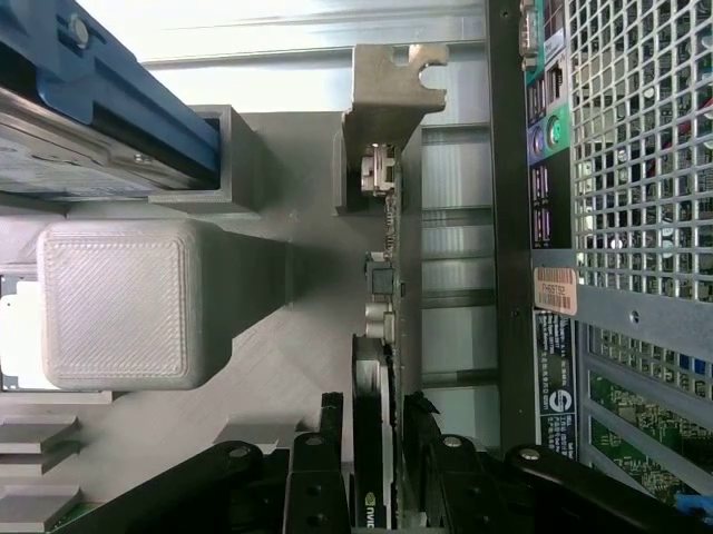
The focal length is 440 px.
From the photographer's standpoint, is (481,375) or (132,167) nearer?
(132,167)

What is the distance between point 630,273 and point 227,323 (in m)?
0.112

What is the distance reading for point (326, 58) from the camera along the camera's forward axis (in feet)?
0.694

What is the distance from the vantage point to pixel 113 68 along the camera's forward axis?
3.85 inches

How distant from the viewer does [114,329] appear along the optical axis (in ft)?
0.230

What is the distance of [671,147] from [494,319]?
12.1 cm

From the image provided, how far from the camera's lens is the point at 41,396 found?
201mm

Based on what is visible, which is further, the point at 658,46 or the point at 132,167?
the point at 132,167

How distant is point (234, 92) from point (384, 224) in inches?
3.85

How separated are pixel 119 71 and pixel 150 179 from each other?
55mm

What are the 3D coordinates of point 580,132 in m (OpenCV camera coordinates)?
(0.077, -0.048, 0.149)

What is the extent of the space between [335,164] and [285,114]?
58 millimetres

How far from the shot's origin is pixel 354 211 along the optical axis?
0.669 ft

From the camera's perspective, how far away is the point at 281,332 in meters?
0.213

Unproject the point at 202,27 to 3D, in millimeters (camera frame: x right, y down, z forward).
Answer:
(-75, -120, 213)

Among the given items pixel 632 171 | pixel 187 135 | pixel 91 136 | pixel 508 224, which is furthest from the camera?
pixel 508 224

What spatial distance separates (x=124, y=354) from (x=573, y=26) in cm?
17.0

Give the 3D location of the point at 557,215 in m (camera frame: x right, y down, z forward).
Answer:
(0.078, -0.022, 0.169)

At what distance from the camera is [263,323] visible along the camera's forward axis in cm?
21.2

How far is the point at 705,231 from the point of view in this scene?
0.321 ft

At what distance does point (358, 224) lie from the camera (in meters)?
0.211

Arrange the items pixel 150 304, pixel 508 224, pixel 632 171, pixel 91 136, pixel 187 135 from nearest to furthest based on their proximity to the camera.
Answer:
pixel 150 304, pixel 91 136, pixel 632 171, pixel 187 135, pixel 508 224

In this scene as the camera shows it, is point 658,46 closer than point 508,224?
Yes
